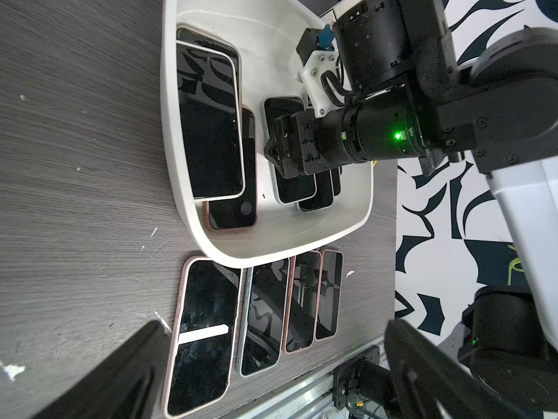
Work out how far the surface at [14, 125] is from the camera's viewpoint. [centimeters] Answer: 16.4 cm.
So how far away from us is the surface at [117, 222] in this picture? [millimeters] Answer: 211 mm.
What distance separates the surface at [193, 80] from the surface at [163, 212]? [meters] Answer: 0.131 m.
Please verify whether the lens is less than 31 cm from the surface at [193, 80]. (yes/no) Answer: Yes.
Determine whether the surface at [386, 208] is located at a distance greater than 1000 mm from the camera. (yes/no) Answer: No.
